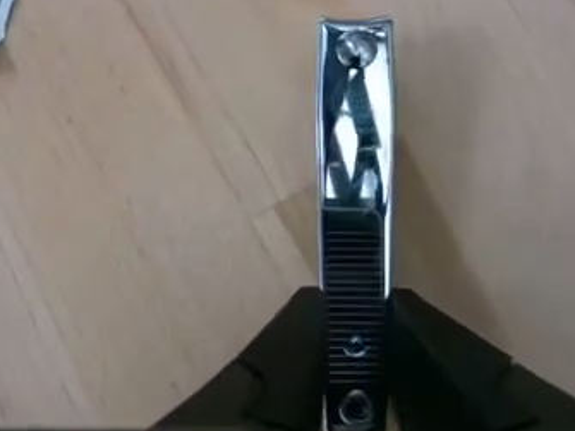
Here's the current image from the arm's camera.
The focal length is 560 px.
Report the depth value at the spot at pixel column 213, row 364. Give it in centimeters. 9.7
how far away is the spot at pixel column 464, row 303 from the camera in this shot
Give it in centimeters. 9.8
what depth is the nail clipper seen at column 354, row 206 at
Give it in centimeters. 9.5
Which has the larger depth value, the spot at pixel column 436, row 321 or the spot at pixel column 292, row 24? spot at pixel column 292, row 24
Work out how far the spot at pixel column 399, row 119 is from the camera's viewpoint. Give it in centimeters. 10.5
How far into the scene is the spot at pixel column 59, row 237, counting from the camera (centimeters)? 10.3
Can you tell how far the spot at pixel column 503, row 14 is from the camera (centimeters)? 10.9
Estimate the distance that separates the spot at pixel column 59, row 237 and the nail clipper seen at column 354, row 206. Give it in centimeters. 5.4
